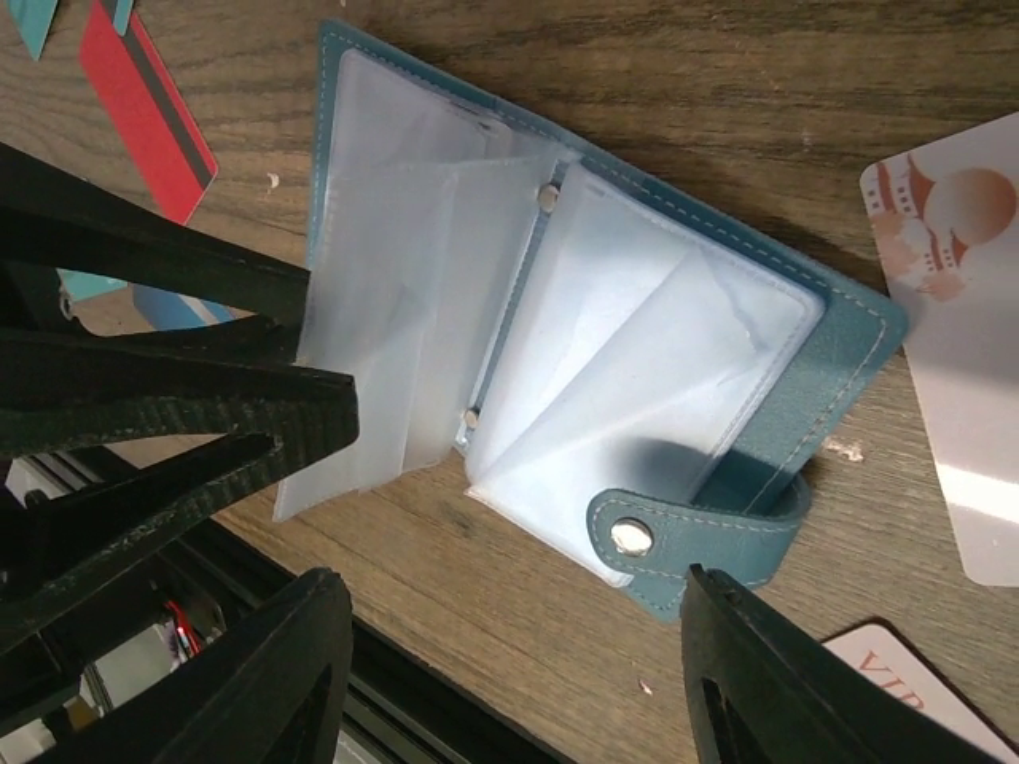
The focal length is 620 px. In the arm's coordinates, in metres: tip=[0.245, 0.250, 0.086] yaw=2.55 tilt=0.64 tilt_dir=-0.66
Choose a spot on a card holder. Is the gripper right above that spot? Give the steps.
Card holder: at (634, 365)
Spot straight below the gripper: (680, 447)
Offset right in the picture ≈ -0.012 m
Offset up in the picture ≈ 0.018 m
Picture right, in the arm's axes = (cos(yaw), sin(yaw)) = (cos(2.55), sin(2.55)) = (-0.830, 0.558)
Picture up, in the arm's axes = (-sin(yaw), cos(yaw)) = (-0.558, -0.830)
Move = offset right × picture right + offset up × picture up = -0.012 × (-0.830, 0.558) + 0.018 × (-0.558, -0.830) = (0.000, -0.022) m
Goal = tip + move = (0.245, 0.250) + (0.000, -0.022) = (0.245, 0.228) m
Distance to move = √(0.000² + (-0.022)²) = 0.022 m
Lined up (within 0.02 m)? 0.022 ≥ 0.02, so no
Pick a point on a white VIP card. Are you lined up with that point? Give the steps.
White VIP card: at (871, 648)
Spot straight below the gripper: (680, 447)
Offset right in the picture ≈ 0.046 m
Offset up in the picture ≈ -0.044 m
Picture right, in the arm's axes = (cos(yaw), sin(yaw)) = (cos(2.55), sin(2.55)) = (-0.830, 0.558)
Picture up, in the arm's axes = (-sin(yaw), cos(yaw)) = (-0.558, -0.830)
Move = offset right × picture right + offset up × picture up = 0.046 × (-0.830, 0.558) + (-0.044) × (-0.558, -0.830) = (-0.014, 0.062) m
Goal = tip + move = (0.245, 0.250) + (-0.014, 0.062) = (0.231, 0.312) m
Distance to move = √((-0.014)² + 0.062²) = 0.064 m
Lined up (within 0.02 m)? 0.064 ≥ 0.02, so no
